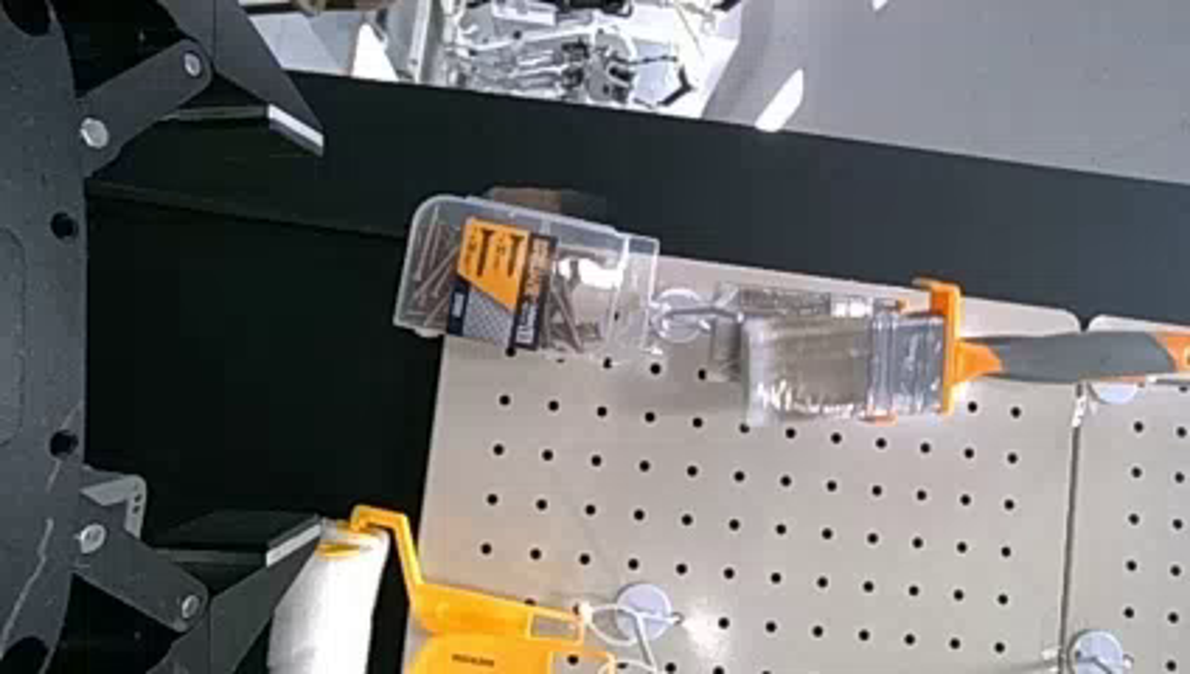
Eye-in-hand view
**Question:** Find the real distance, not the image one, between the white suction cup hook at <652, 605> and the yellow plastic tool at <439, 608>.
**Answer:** 4.8 in.

